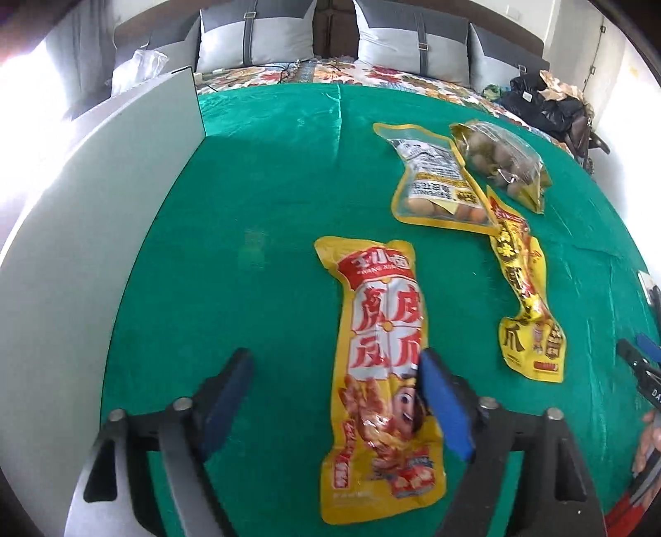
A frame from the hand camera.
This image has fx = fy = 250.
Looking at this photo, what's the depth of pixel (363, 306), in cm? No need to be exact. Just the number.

13

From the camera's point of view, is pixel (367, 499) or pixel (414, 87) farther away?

pixel (414, 87)

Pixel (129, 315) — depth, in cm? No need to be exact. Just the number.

13

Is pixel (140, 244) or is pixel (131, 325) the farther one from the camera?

pixel (140, 244)

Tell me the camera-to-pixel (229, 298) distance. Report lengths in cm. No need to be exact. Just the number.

15

